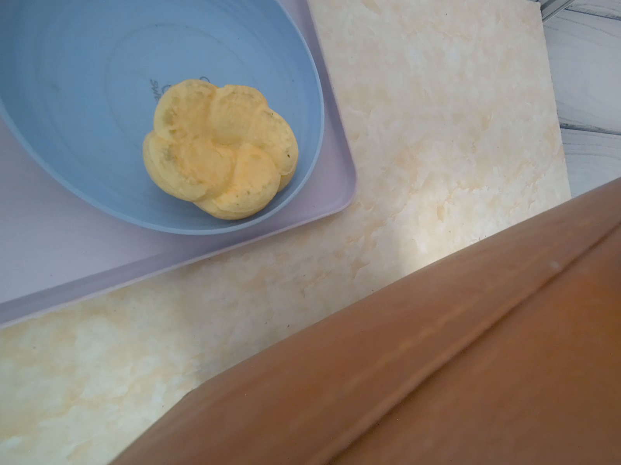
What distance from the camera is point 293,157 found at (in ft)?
0.659

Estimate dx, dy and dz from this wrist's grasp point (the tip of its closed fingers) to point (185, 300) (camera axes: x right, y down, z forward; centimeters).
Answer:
(-10.2, -0.6, 11.2)

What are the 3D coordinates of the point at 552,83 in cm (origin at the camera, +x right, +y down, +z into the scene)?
(44.1, -25.5, 45.1)

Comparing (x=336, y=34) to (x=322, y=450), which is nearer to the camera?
(x=322, y=450)

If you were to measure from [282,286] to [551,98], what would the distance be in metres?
0.573

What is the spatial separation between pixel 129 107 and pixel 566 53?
686 mm

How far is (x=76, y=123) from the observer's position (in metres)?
0.181

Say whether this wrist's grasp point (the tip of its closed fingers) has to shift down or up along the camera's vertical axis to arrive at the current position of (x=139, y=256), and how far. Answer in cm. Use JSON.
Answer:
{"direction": "up", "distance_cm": 3.9}

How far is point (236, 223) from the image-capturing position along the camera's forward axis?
0.646 ft

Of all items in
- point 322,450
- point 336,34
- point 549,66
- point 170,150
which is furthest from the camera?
point 549,66

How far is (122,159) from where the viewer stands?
0.621 ft

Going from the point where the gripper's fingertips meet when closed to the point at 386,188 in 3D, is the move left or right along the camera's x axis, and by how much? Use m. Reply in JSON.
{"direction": "right", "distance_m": 0.078}

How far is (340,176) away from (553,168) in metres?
0.445

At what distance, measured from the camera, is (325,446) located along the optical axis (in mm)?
60

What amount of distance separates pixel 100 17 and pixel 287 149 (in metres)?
0.141

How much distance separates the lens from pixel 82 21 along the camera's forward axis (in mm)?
185

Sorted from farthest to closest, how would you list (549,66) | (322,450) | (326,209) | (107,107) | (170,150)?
(549,66) > (326,209) > (107,107) > (170,150) > (322,450)

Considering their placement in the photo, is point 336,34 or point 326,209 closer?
point 326,209

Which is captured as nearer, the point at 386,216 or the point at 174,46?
the point at 174,46

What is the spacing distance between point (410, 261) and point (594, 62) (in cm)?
51.3

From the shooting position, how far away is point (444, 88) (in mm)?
332

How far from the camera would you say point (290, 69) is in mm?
232

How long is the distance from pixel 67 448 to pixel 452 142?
44.6 cm

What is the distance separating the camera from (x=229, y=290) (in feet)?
0.708

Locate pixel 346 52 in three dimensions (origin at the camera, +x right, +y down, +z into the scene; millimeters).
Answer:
(38, -172, 275)

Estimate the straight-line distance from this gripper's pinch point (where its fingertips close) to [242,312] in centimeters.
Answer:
14.1

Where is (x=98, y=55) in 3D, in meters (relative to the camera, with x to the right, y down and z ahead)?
(-0.137, -0.108, 0.189)
